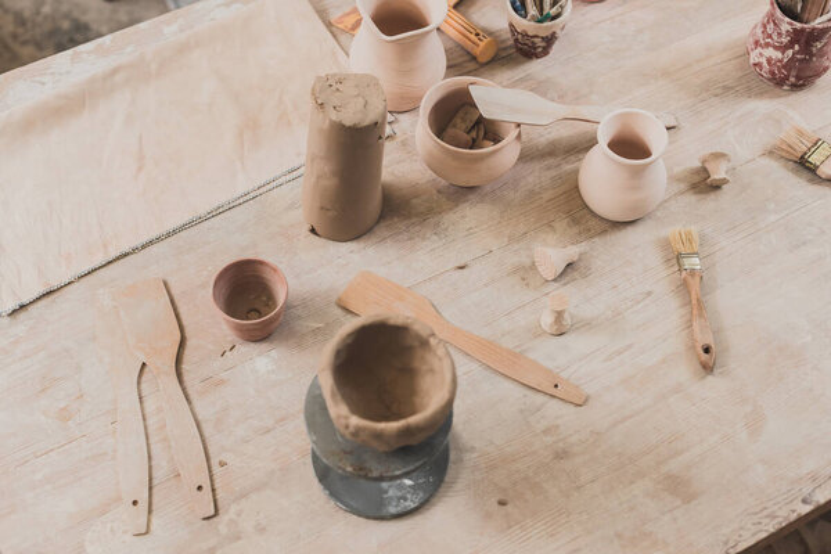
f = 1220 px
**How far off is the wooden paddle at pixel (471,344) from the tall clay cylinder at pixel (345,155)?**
0.25 m

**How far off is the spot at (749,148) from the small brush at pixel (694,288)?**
0.23 m

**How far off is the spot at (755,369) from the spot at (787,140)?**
0.31 m

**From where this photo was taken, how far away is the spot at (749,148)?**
1.50 m

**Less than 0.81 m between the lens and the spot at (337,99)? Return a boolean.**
false

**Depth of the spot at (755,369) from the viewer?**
1.34 m

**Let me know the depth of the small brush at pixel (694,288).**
1.38 m

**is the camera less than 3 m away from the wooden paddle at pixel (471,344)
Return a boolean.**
true

